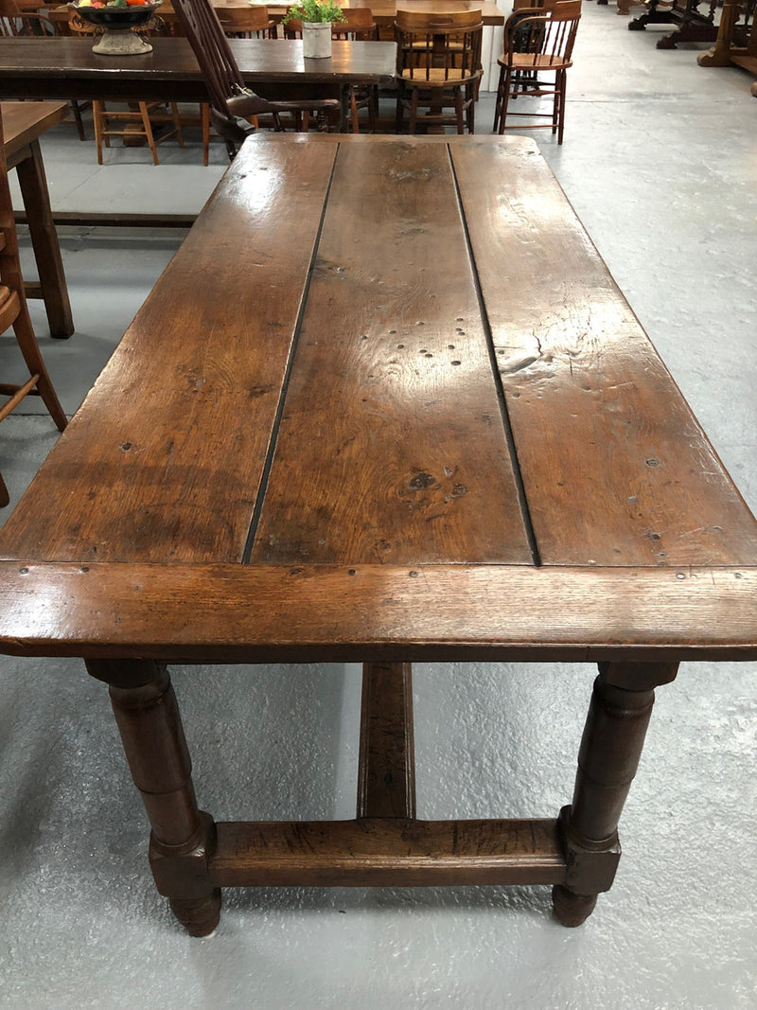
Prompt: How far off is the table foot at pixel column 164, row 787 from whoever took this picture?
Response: 195.9 centimeters

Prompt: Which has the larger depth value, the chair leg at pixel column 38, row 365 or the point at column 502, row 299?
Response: the chair leg at pixel column 38, row 365

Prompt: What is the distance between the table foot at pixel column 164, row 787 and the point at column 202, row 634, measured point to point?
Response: 40.5 centimeters

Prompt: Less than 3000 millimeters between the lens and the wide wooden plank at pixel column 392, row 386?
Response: yes

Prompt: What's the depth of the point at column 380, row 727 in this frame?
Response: 229.5 centimeters

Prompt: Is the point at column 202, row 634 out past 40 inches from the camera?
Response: yes

